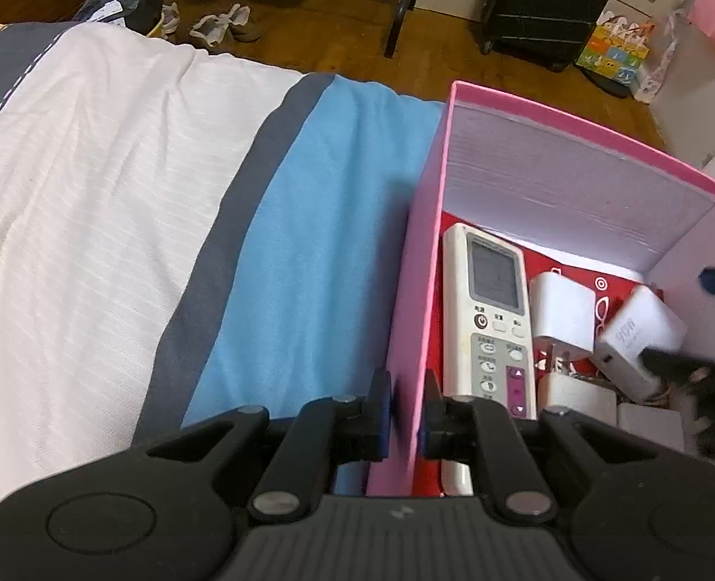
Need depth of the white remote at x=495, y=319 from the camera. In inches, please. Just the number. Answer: 8.5
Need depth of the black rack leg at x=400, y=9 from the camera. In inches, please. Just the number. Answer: 40.7
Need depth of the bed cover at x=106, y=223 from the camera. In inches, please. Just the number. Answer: 10.1
